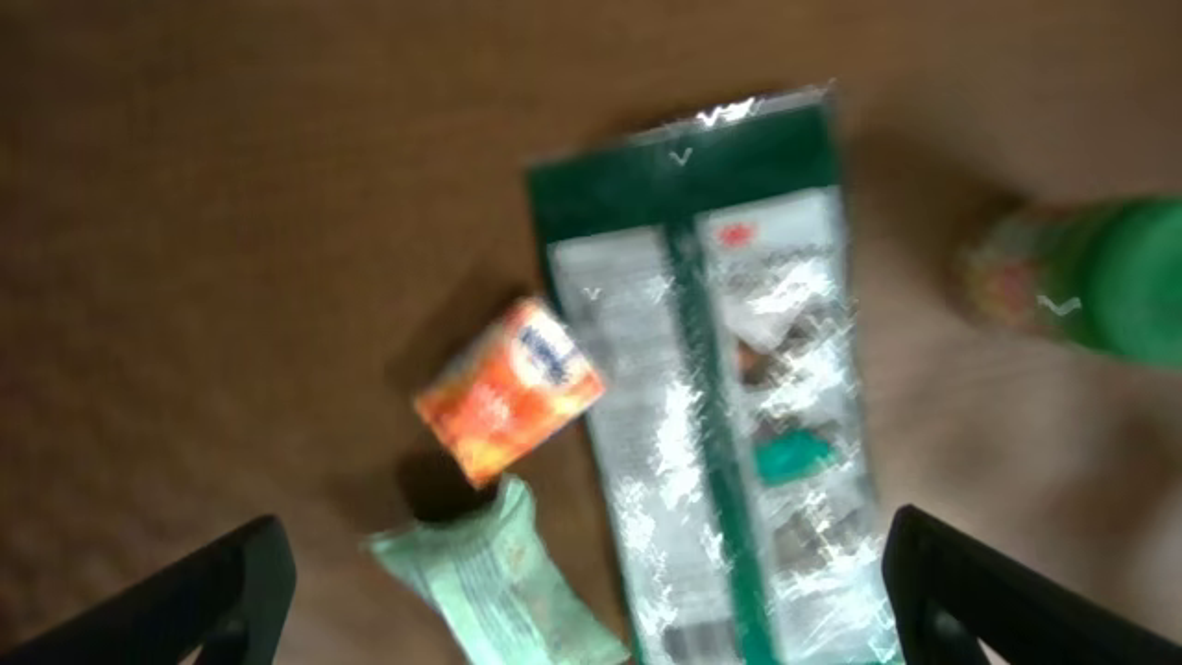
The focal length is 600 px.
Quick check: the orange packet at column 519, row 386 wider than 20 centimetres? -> No.
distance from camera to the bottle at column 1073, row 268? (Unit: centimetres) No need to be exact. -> 23 centimetres.
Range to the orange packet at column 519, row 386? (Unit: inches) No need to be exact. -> 10 inches.
